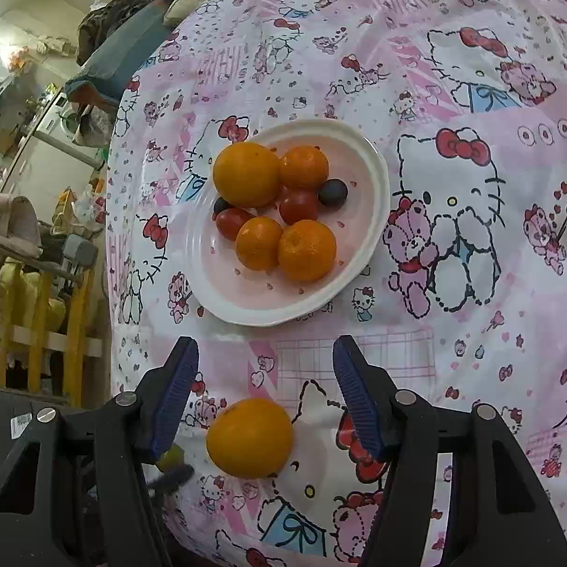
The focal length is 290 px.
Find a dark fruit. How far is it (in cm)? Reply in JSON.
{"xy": [333, 194], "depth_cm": 22.1}
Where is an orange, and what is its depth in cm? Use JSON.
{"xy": [249, 438], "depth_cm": 16.5}
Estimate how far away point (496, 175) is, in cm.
14.3
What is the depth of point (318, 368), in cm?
19.6
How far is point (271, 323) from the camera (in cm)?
19.6
